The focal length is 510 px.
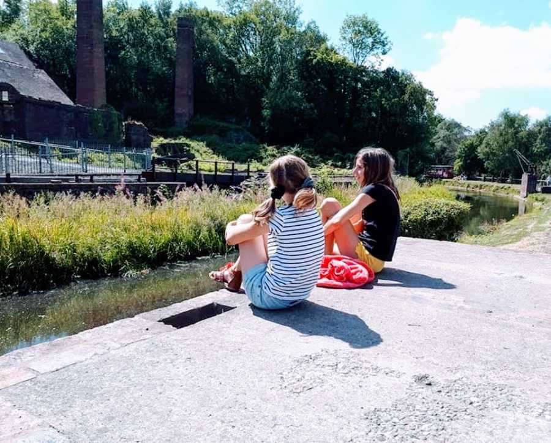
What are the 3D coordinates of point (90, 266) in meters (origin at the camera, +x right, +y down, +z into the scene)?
(-2.93, 0.71, 8.08)

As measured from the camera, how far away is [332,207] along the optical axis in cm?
533

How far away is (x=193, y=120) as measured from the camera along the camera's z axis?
1789 inches

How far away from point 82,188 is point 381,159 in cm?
902

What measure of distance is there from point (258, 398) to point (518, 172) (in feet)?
196

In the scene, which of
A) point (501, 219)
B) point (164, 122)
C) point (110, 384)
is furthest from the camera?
point (164, 122)

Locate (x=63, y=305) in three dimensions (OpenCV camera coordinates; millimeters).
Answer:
(-2712, 1072, 6547)

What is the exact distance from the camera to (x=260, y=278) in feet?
13.3

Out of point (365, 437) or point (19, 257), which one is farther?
point (19, 257)

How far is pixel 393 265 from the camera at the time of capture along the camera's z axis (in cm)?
632

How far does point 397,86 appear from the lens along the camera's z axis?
157 ft

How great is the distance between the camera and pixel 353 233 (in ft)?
16.9

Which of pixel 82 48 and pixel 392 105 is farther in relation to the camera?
pixel 392 105

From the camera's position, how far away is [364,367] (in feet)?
10.1

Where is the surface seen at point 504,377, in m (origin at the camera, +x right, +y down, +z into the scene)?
(1.36, 0.92, 3.02)

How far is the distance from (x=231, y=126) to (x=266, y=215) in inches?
1683

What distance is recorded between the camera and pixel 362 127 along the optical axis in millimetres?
47781

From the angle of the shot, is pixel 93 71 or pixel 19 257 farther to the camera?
pixel 93 71

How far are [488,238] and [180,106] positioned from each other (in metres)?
36.4

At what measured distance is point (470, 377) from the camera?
9.81 ft

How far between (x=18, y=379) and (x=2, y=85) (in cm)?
2863

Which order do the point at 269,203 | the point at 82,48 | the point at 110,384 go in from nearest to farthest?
the point at 110,384
the point at 269,203
the point at 82,48

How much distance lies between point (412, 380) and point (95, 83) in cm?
3812
